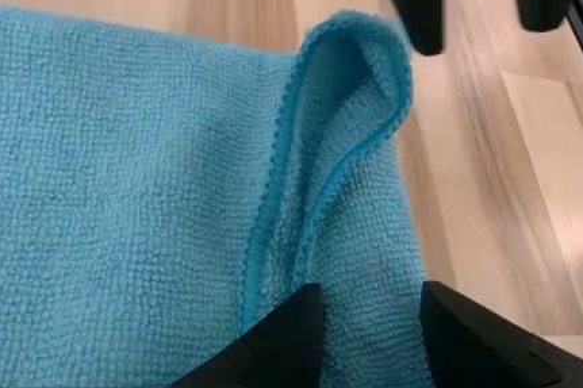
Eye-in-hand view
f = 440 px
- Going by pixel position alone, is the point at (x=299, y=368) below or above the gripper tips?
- Below
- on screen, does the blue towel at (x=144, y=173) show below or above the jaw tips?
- Above
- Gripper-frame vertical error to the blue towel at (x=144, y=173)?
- Up by 3.1 cm
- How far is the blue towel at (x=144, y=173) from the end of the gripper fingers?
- Roughly 6.3 cm
